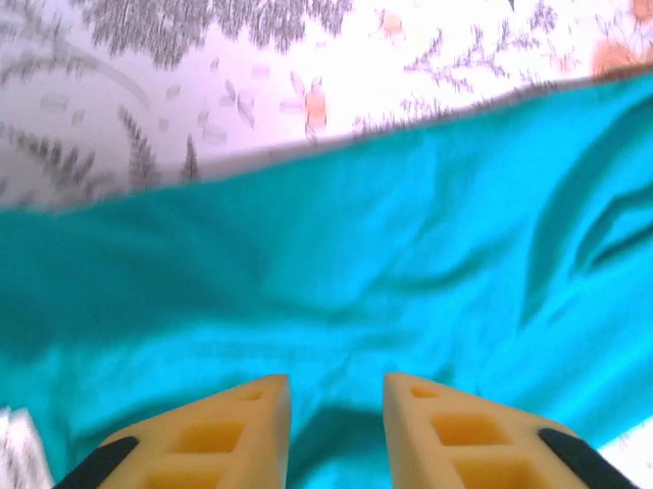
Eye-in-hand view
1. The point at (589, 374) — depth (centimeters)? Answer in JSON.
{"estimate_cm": 21.5}
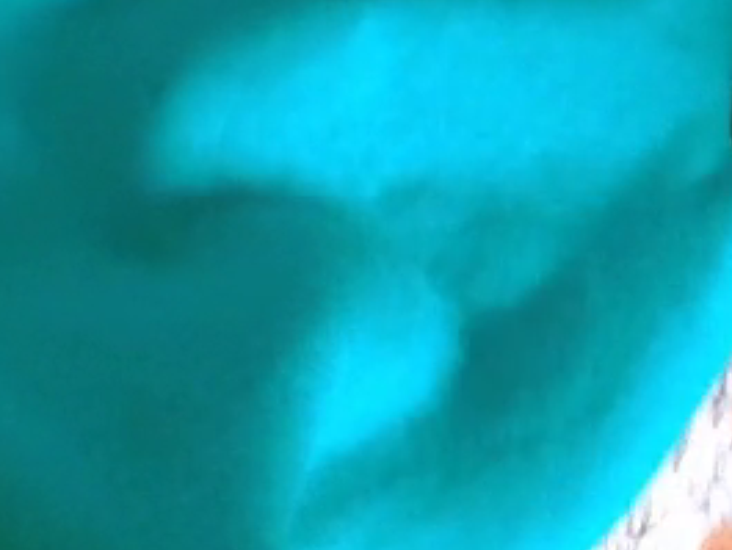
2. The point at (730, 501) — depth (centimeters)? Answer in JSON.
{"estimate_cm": 37.4}
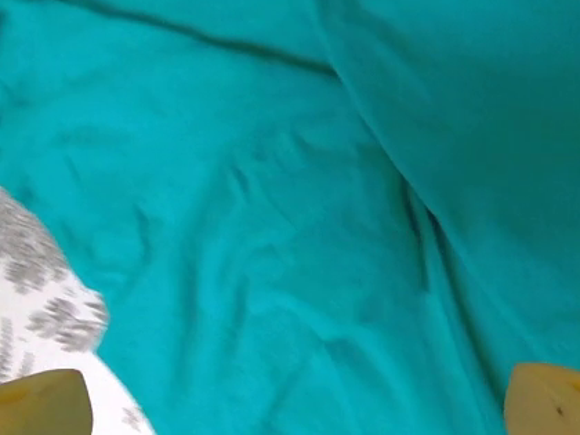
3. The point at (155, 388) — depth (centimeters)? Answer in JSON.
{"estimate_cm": 25.1}
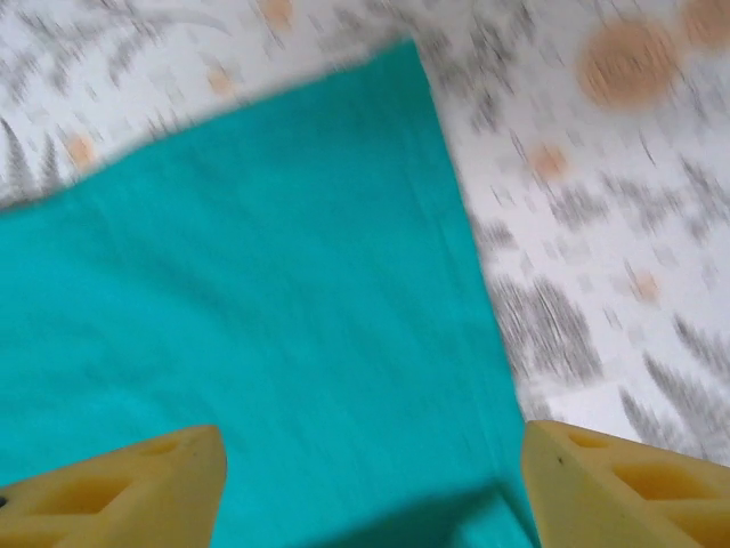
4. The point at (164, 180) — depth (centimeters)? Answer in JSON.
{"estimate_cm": 20.9}
